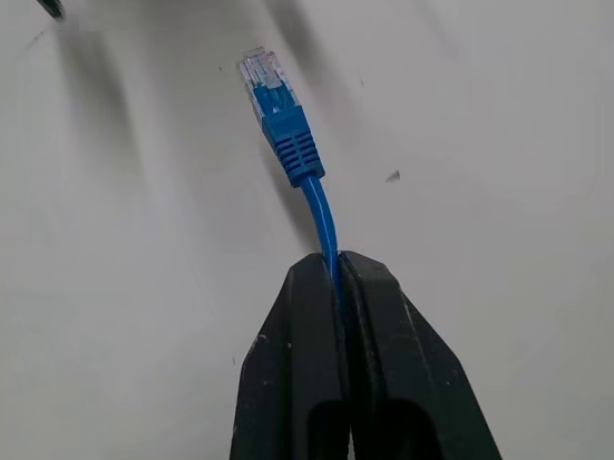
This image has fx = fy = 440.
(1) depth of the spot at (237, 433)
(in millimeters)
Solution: 59
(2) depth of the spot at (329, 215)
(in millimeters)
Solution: 111
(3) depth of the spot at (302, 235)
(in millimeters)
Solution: 148
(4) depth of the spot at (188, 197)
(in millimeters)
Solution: 150
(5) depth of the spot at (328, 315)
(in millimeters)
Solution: 71
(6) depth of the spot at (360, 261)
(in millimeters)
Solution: 90
